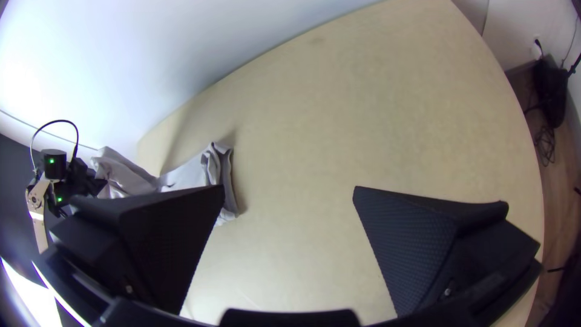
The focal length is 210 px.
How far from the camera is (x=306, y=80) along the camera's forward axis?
37.5cm

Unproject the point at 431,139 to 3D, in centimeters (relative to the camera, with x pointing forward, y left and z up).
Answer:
(23.8, -19.6, -0.2)

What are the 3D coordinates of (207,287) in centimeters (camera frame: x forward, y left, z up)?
(36.9, 19.4, -35.4)

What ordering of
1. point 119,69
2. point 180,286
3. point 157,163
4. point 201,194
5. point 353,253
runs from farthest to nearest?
point 157,163 → point 119,69 → point 353,253 → point 201,194 → point 180,286

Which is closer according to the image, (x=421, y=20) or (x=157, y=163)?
(x=421, y=20)

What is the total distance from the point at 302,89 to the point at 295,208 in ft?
0.682

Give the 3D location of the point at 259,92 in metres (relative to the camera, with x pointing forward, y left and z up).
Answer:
(0.429, 0.062, 0.096)

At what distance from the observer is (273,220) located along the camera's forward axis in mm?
334

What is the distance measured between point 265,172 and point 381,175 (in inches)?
7.79

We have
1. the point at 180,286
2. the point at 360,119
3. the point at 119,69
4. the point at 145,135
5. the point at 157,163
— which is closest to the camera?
the point at 180,286

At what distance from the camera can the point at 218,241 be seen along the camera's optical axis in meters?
0.385

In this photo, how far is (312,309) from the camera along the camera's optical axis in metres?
0.250

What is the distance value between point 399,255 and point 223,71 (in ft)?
1.867

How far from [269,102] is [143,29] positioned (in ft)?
1.152

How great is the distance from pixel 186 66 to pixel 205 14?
171 mm

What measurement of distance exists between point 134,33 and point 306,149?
1.535 ft

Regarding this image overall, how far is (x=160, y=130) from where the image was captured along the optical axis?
2.179 ft

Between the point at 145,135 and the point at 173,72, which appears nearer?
the point at 173,72

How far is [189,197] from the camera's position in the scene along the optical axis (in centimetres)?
7.3

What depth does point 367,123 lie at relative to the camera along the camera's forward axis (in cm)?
29.5

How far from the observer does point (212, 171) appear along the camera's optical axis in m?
0.400

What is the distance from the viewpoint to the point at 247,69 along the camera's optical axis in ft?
1.563

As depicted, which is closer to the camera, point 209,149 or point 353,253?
point 353,253
